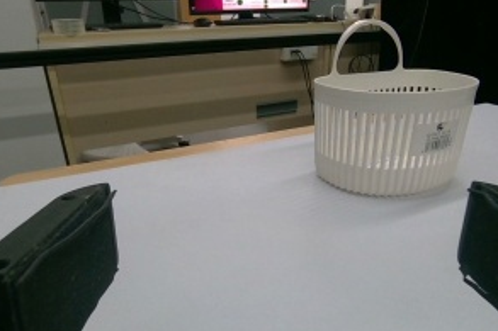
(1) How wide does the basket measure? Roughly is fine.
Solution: Approx. 14 centimetres
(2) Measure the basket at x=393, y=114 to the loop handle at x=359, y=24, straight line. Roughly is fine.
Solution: Approx. 12 centimetres
